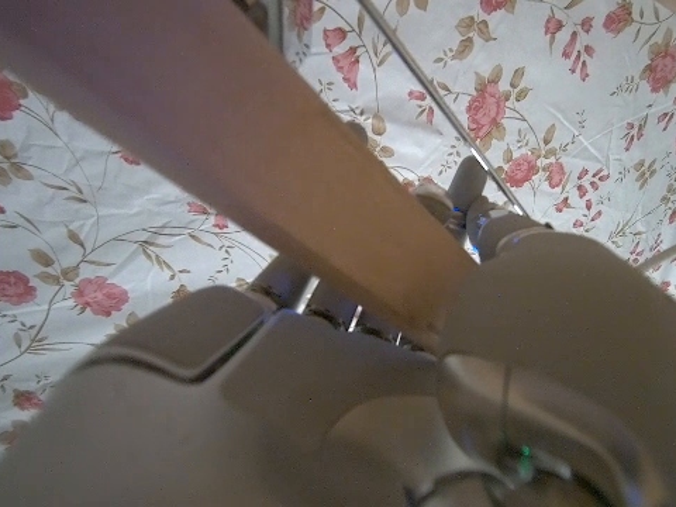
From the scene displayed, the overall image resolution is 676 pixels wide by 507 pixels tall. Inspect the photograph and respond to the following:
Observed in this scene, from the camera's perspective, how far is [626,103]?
0.405 m

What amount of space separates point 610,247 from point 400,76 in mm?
514

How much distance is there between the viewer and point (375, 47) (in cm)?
34.1

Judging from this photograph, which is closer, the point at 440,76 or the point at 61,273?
the point at 440,76

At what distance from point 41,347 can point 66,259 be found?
15.0 centimetres

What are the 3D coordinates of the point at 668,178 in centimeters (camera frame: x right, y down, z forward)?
(60.2, -12.8, 49.0)

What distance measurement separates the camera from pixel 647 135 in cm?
43.7

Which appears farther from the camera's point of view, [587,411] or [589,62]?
[589,62]

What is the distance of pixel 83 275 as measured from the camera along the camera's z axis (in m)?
0.447

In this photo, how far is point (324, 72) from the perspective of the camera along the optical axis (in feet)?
1.146

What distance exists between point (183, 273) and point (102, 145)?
16.0 centimetres

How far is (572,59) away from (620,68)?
3.43 inches

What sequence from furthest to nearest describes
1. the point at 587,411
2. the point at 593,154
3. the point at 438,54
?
the point at 593,154 → the point at 438,54 → the point at 587,411

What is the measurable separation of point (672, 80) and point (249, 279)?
68.1 cm

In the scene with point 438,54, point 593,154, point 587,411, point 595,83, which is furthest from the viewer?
point 593,154

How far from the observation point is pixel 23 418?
55.4 cm

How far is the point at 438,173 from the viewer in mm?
419

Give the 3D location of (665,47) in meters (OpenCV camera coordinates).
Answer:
(0.454, -0.266, 0.378)

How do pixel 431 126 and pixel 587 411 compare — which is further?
pixel 431 126

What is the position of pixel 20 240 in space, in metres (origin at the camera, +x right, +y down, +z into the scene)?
(-0.354, -0.012, 0.419)

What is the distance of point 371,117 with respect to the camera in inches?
14.81

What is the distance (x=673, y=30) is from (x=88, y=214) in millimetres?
775

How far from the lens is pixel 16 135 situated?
0.363 metres
